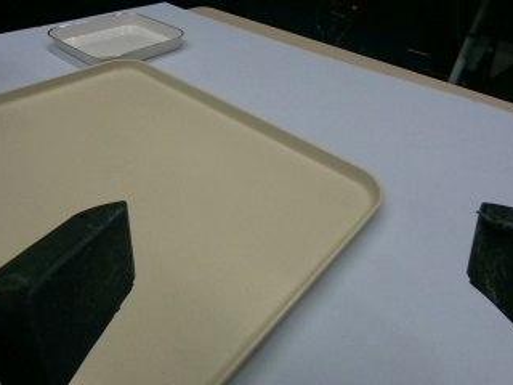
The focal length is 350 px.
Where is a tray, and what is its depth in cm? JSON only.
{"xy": [122, 36], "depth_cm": 54.5}
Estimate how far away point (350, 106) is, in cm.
41.1
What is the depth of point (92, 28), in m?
0.542
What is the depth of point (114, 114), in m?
0.365
